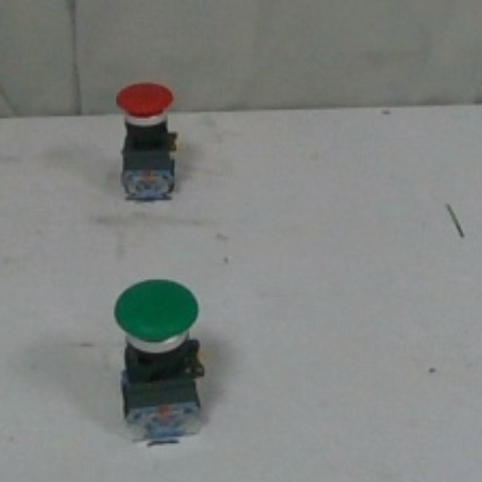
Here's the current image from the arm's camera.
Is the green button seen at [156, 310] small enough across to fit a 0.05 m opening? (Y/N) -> Y
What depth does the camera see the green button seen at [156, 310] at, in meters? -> 0.392
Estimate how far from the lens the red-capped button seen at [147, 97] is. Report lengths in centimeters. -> 57.5
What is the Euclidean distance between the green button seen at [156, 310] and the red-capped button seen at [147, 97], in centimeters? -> 21.4
